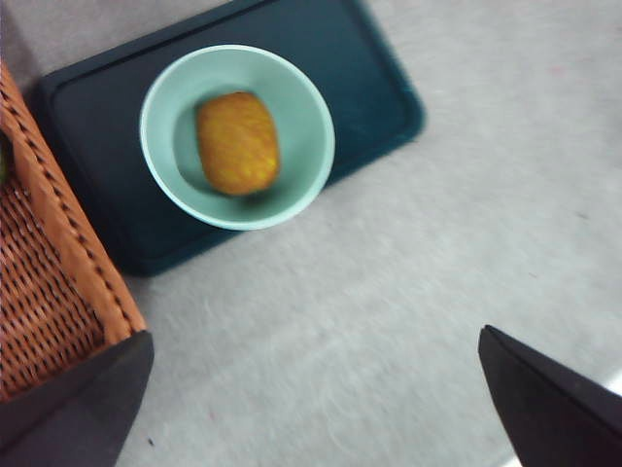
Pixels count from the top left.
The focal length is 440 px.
Horizontally, the orange-brown fruit is offset from the gripper to the left.
In the pointing direction, the distance still to close between the jaws and the plate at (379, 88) is 29cm.
The teal-green bowl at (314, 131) is located 21cm from the end effector's fingertips.
The separation between the fingertips and the brown wicker basket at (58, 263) measures 25cm.
